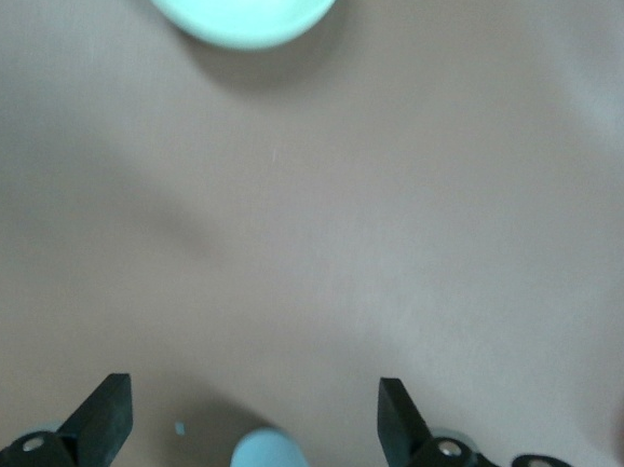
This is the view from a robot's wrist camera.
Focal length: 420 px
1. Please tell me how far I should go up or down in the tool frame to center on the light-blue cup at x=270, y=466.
The gripper should go 0.103 metres down.
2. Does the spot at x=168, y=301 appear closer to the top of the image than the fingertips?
Yes.
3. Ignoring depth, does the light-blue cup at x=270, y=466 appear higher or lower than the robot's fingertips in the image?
The light-blue cup at x=270, y=466 is lower in the image.
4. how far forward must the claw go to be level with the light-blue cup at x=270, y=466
Around 0.114 metres forward.
